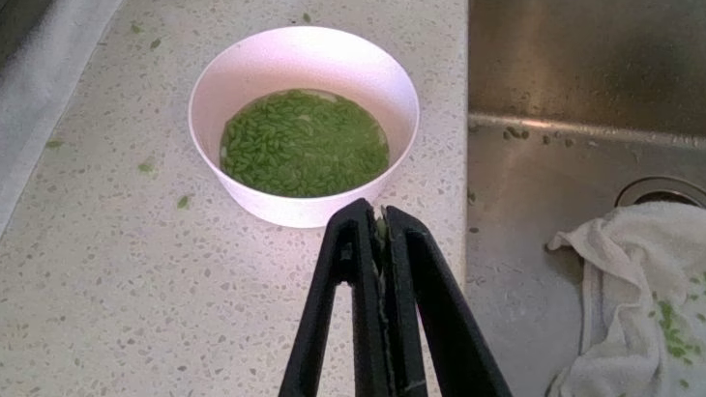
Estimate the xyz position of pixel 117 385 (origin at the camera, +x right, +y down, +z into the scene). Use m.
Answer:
(-0.104, 0.083, 0.264)

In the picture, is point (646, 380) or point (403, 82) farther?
point (646, 380)

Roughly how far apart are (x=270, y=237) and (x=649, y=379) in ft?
1.013

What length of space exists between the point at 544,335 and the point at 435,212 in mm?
215

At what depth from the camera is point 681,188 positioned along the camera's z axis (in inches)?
22.39

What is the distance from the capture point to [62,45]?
372 millimetres

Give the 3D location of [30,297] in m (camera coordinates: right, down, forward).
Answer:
(-0.155, 0.047, 0.288)

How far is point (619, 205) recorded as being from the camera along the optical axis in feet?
1.821

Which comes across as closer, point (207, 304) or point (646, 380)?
point (207, 304)

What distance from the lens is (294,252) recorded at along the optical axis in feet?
1.009

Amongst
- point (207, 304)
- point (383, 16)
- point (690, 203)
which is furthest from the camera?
point (690, 203)

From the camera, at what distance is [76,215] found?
12.37 inches

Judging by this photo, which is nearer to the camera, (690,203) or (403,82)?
(403,82)

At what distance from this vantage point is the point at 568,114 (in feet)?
1.939

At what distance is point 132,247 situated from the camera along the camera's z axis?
0.306m

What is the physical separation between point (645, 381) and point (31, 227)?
1.360 feet

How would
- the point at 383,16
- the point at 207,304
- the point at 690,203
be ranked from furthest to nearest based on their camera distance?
the point at 690,203 > the point at 383,16 > the point at 207,304

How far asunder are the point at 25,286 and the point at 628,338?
1.327 ft

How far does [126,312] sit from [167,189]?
72 millimetres

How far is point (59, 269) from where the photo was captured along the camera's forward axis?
0.297 metres

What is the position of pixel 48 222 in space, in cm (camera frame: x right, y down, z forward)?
(-15.6, 1.2, 31.1)

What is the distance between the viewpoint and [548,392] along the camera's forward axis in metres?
0.450

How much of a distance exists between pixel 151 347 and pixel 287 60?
0.169m
